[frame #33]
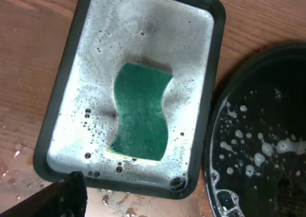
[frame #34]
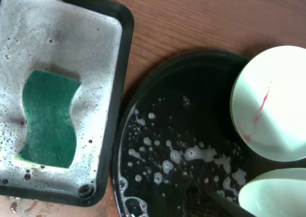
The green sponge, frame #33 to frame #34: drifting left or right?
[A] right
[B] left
B
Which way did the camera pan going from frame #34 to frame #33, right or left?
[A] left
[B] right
A
